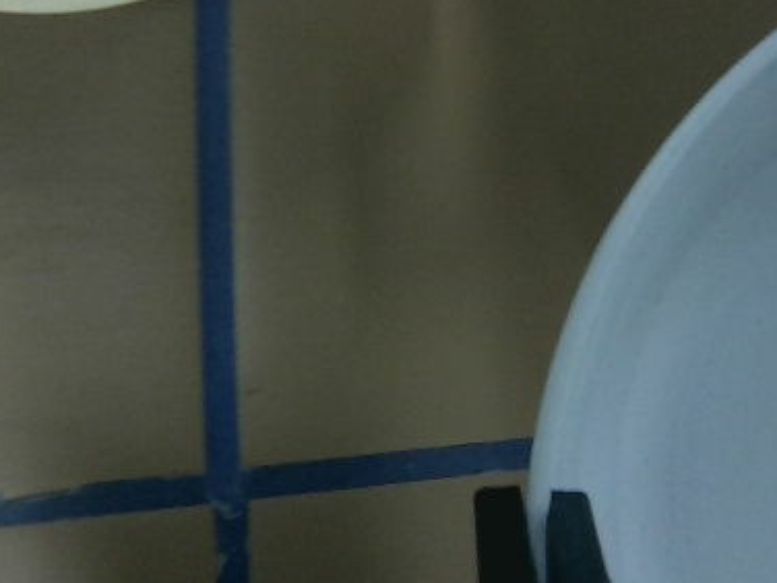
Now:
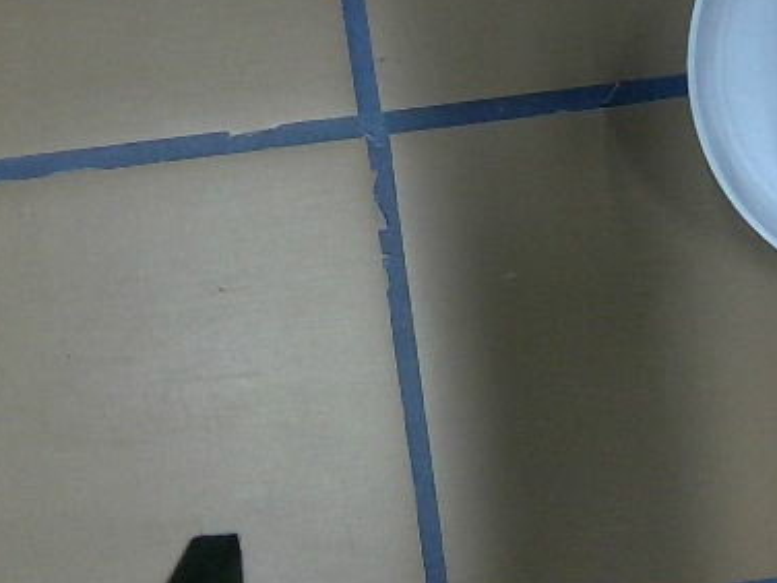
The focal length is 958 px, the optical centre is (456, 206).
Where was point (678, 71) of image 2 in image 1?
hidden
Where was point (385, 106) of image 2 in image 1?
[247, 460]
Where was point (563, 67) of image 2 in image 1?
[499, 415]
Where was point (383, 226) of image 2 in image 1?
out of view
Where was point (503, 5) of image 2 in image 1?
[427, 329]
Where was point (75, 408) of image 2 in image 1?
out of view
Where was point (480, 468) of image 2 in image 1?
out of view
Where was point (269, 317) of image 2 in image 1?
out of view
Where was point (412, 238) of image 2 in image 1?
out of view
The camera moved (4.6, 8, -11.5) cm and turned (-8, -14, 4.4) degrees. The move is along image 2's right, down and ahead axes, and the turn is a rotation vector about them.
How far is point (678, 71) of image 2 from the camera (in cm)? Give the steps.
Same point in image 1: hidden, so can't triangulate
Estimated depth: about 41.4 cm
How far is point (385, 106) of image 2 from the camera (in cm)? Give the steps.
Same point in image 1: (247, 460)
Lens distortion: small
Without the rotation = (247, 460) rotated by (8, 14, -4.4) degrees = (501, 323)
Shift in y = 323 - 106 = 217 px
Pixels from centre = 323 - 206 = 117 px
Depth = (focal length * move down - pixels from centre * move ahead) / shift = (958 * 8 - 117 * (-11.5)) / 217 = (7664 - (-1345.5)) / 217 = 9009.5 / 217 = 41.5 cm
